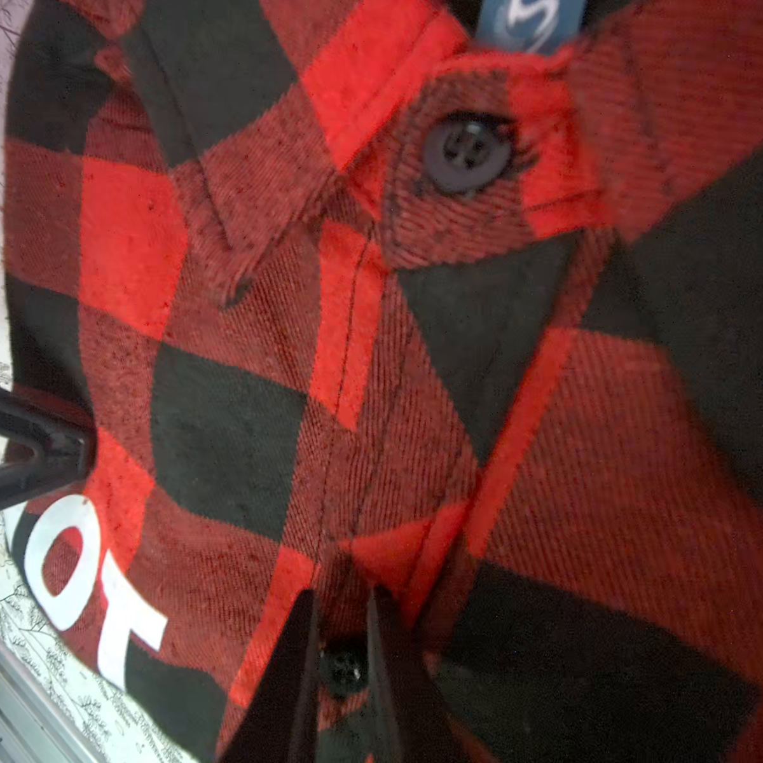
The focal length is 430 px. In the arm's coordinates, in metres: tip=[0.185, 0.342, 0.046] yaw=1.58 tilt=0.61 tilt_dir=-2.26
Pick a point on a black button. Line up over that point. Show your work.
Black button: pixel (343, 666)
Going straight down, the gripper lands at: (340, 616)
Gap right in the image ~ 0.003 m
Gap up in the image ~ -0.007 m
Image right, in the arm's axes = (cos(yaw), sin(yaw)) = (cos(1.58), sin(1.58)) = (-0.009, 1.000)
Image up, in the arm's axes = (-sin(yaw), cos(yaw)) = (-1.000, -0.009)
Move = gap right * image right + gap up * image up = 0.003 * (-0.009, 1.000) + (-0.007) * (-1.000, -0.009) = (0.007, 0.003) m
New position = tip + move = (0.185, 0.342) + (0.007, 0.003) = (0.192, 0.345) m
Length of the move = sqrt(0.007**2 + 0.003**2) = 0.008 m
Lined up already (within 0.02 m)? 0.008 < 0.02, so yes
